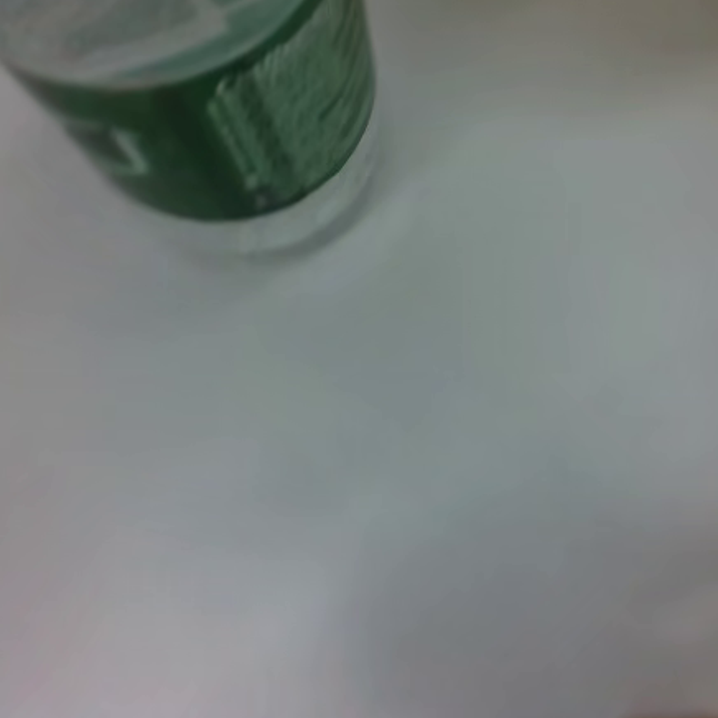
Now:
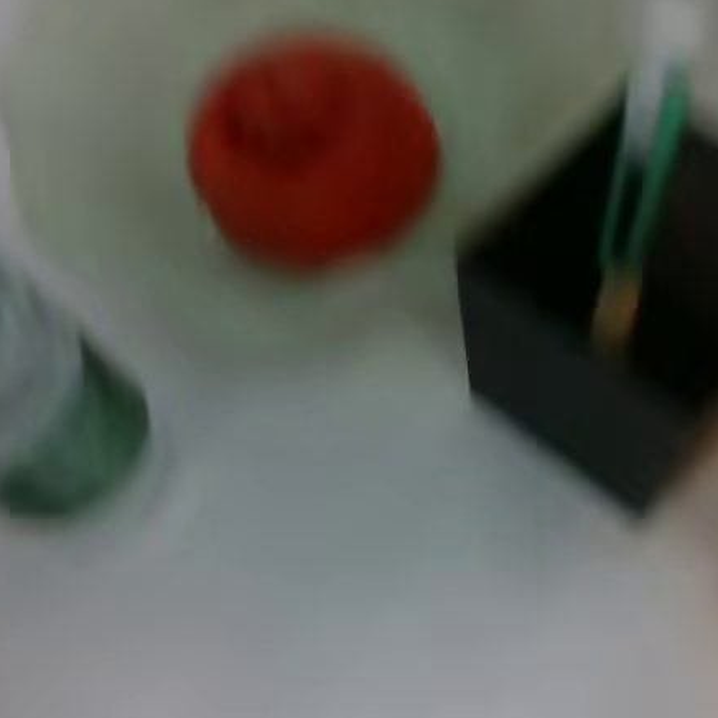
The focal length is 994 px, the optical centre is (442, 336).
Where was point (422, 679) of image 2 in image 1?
[708, 529]
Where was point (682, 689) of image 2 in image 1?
out of view
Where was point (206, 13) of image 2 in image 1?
out of view
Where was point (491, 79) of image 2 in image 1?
out of view
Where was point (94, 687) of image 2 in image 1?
[204, 411]
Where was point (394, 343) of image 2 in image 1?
out of view
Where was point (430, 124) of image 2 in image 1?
out of view
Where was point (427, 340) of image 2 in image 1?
out of view
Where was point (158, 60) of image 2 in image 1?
out of view
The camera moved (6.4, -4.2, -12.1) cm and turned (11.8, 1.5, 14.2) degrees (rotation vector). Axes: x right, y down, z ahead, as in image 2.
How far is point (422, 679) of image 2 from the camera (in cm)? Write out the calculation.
Match in image 1: (708, 529)
Lens distortion: small
Without the rotation = (708, 529) rotated by (-11.8, -1.5, -14.2) degrees = (762, 675)
Disparity in x = 762 - 422 = 340 px
Pixels from centre = 762 - 442 = 320 px
Depth = (focal length * move right - pixels from centre * move ahead) / disparity = (994 * 6.4 - 320 * (-12.1)) / 340 = (6361.6 - (-3872)) / 340 = 10233.6 / 340 = 30.1 cm
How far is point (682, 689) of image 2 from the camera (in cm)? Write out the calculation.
Match in image 1: out of view, so can't triangulate
Estimated depth ~ 29.8 cm
